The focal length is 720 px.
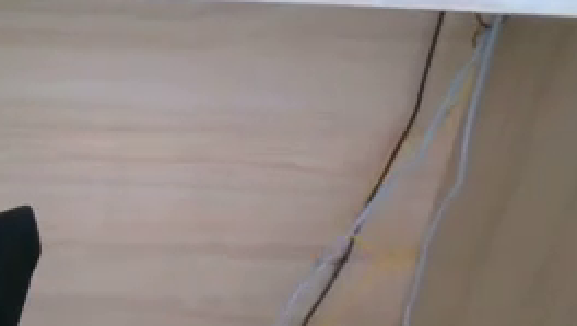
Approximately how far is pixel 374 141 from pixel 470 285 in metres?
0.198

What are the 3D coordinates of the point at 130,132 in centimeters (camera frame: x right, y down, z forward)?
(-18.4, -3.2, 82.7)

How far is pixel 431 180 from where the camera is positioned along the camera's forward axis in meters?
0.886

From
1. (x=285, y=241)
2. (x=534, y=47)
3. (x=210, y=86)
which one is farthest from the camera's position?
(x=285, y=241)

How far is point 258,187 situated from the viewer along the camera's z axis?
89.1 centimetres

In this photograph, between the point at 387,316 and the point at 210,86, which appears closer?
the point at 210,86

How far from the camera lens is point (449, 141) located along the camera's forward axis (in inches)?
32.96

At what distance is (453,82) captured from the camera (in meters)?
0.780

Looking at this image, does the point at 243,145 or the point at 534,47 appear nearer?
the point at 534,47

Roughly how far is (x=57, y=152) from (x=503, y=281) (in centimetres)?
51.7

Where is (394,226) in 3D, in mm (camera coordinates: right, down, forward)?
(134, 85, 935)

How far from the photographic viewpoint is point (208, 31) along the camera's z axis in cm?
75.7

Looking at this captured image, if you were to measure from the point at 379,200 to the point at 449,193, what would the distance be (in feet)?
0.296

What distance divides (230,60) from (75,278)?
1.337ft

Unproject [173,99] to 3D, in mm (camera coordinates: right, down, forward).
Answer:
(-129, -67, 804)

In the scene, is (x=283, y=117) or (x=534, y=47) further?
(x=283, y=117)

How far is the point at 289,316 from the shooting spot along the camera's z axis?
104.7 centimetres

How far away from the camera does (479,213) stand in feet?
2.567

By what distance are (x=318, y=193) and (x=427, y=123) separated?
0.162 meters

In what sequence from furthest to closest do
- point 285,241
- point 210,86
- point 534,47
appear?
point 285,241 > point 210,86 > point 534,47

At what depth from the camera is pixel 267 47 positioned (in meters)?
0.771

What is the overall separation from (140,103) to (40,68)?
11.1cm

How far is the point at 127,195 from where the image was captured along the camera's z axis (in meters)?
0.886
